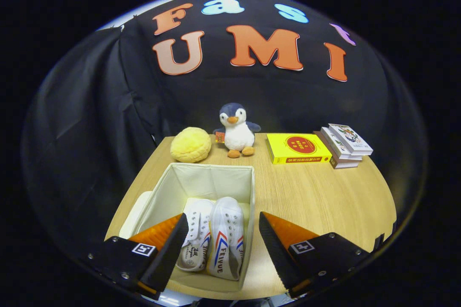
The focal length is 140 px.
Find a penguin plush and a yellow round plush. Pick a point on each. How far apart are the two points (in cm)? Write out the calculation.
Penguin plush: at (236, 130), depth ≈ 52.0 cm
Yellow round plush: at (191, 145), depth ≈ 50.1 cm
Offset in the image plane ≈ 18.0 cm
Depth offset = 52.0 - 50.1 = 1.9 cm
Distance = √(offset in the image plane² + depth offset²) = √(18.0² + 1.9²) = 18.1 cm
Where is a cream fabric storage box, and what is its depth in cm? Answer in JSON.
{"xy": [200, 175], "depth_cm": 32.6}
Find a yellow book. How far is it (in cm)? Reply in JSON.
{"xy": [296, 148], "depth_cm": 51.8}
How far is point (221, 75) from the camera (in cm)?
61.0
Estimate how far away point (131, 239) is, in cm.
7.7
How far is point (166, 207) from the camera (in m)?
0.290
